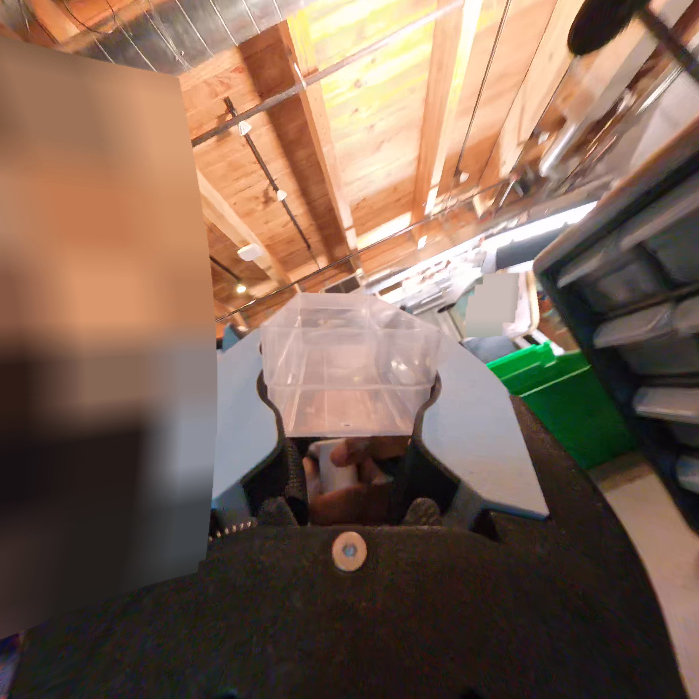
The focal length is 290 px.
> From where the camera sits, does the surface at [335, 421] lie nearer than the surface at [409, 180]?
Yes.
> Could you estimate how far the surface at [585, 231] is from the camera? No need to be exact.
6 inches.
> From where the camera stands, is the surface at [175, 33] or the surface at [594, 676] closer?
The surface at [594, 676].
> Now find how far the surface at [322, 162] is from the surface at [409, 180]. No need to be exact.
68 inches.
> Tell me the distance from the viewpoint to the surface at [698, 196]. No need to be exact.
4 inches.
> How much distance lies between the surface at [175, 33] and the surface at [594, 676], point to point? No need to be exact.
80 inches.
